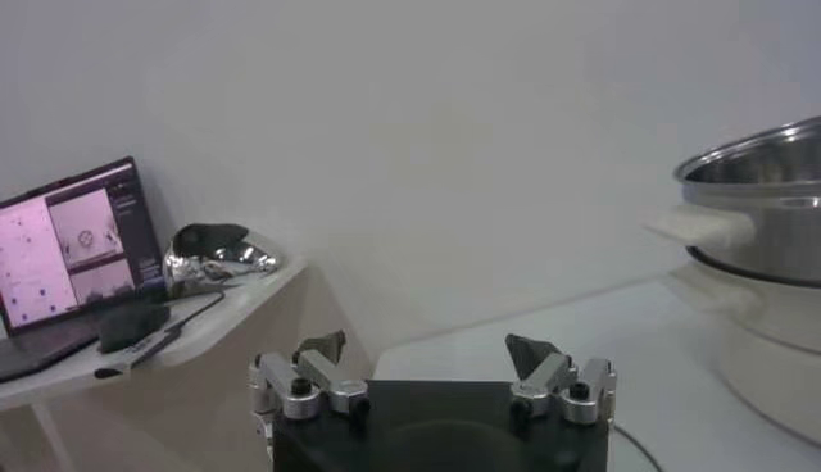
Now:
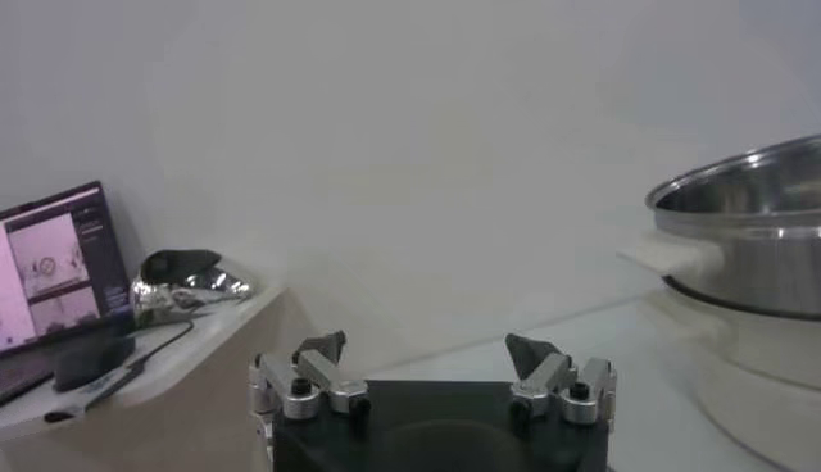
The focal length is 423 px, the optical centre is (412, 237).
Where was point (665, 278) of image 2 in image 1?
[690, 250]
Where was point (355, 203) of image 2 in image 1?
[379, 178]
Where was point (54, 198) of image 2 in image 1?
[90, 173]
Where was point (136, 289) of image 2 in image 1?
[168, 261]
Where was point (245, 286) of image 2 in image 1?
[271, 260]
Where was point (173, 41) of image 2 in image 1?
[200, 17]
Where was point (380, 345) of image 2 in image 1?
[402, 319]
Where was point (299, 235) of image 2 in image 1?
[323, 210]
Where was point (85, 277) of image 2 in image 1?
[120, 250]
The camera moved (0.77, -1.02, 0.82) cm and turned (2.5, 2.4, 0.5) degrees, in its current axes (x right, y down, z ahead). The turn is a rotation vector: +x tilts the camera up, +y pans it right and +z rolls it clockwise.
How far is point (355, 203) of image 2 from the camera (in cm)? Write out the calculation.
Match in image 1: (379, 178)
Lens distortion: small
Without the rotation = (379, 178) rotated by (-2.5, -2.4, -0.5) degrees = (361, 197)
Disparity in x = 361 - 355 = 6 px, too small to triangulate
Estimated depth ≈ 70.3 cm
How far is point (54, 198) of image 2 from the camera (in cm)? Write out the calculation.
Match in image 1: (90, 173)
Lens distortion: small
Without the rotation = (90, 173) rotated by (-2.5, -2.4, -0.5) degrees = (63, 193)
Disparity in x = 63 - 54 = 9 px, too small to triangulate
Estimated depth ≈ 73.2 cm
